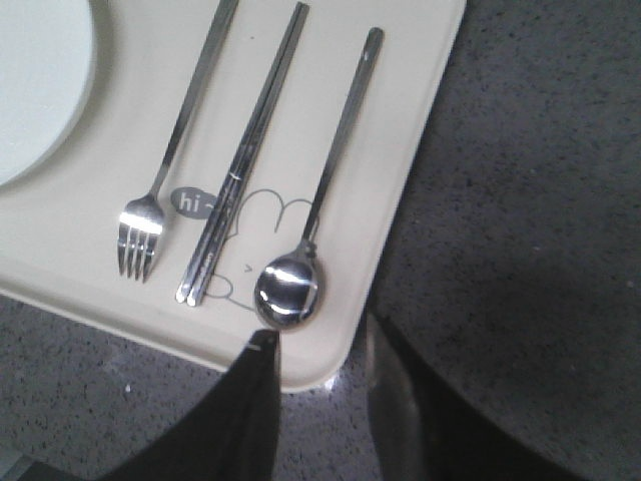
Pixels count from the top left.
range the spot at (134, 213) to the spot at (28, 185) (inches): 3.0
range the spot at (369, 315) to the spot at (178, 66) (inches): 7.3
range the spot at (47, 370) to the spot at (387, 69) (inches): 10.5
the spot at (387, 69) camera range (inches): 11.4
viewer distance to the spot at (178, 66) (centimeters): 30.0
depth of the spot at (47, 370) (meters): 0.295
